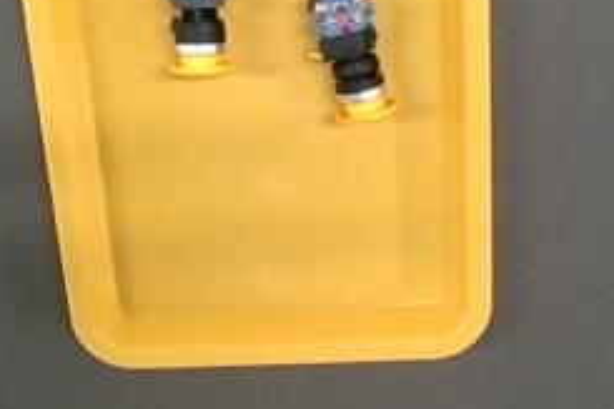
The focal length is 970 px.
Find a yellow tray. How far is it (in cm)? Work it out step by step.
Location: (279, 252)
Edge pixels: (35, 96), (491, 80)
Apparent size = √((491 - 35)² + (96 - 80)²) = 456 px
True size ≈ 26.8 cm
Distance = focal length × true size / apparent size = 970 × 26.8 / 456 = 57.0 cm
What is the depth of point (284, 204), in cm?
61.7
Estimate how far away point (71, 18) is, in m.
0.581
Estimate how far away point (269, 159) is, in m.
0.609
